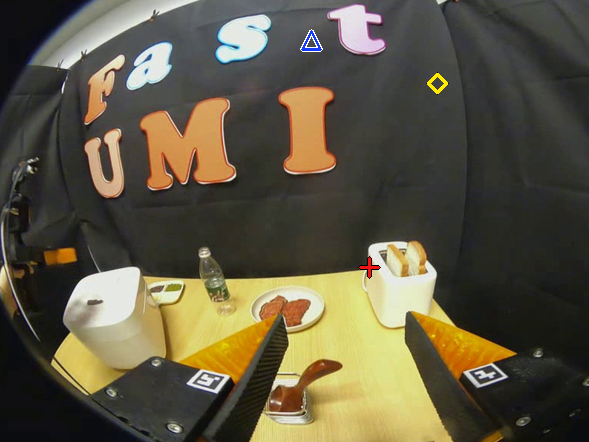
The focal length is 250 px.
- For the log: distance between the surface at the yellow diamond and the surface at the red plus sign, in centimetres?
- They're about 72.8 cm apart.
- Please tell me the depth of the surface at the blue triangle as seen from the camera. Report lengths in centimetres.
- I'd estimate 59.0 cm.
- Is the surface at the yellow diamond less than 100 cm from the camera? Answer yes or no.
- Yes
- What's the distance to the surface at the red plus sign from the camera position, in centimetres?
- That's 57.9 cm.
